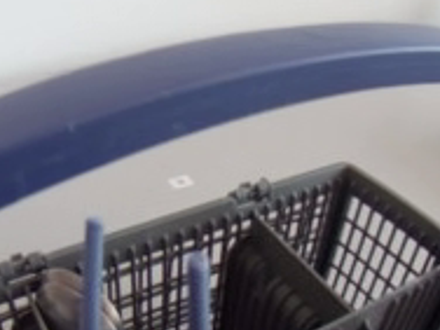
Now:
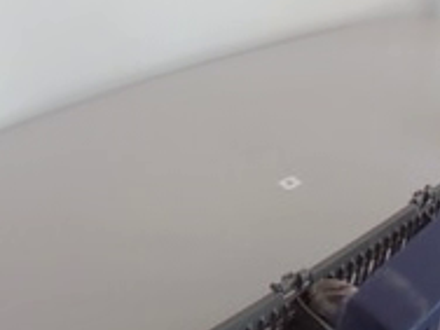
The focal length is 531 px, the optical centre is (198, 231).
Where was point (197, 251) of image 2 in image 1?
[52, 239]
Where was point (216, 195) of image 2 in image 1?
[97, 185]
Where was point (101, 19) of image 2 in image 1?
[38, 0]
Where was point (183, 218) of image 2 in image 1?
[52, 204]
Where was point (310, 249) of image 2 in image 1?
hidden
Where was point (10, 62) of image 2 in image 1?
out of view
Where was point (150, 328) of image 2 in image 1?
out of view
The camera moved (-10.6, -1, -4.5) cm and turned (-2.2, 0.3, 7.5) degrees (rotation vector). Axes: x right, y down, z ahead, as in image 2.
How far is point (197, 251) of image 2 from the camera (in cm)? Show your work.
Match in image 1: (52, 239)
Lens distortion: small
Corrected for the turn = (52, 239) rotated by (2.2, -0.3, -7.5) degrees = (50, 238)
Shift in x = 50 - 197 = -147 px
Pixels from centre = 50 - 198 = -148 px
Depth = (focal length · move right - pixels from centre · move ahead) / shift = (531 · (-10.6) - (-148) · (-4.5)) / (-147) = (-5628.6 - 666) / (-147) = -6294.6 / (-147) = 42.8 cm
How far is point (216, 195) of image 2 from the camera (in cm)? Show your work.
Match in image 1: (97, 185)
Lens distortion: small
Corrected for the turn = (97, 185) rotated by (2.2, -0.3, -7.5) degrees = (87, 178)
Shift in x = 87 - 216 = -129 px
Pixels from centre = 87 - 198 = -111 px
Depth = (focal length · move right - pixels from centre · move ahead) / shift = (531 · (-10.6) - (-111) · (-4.5)) / (-129) = (-5628.6 - 499.5) / (-129) = -6128.1 / (-129) = 47.5 cm
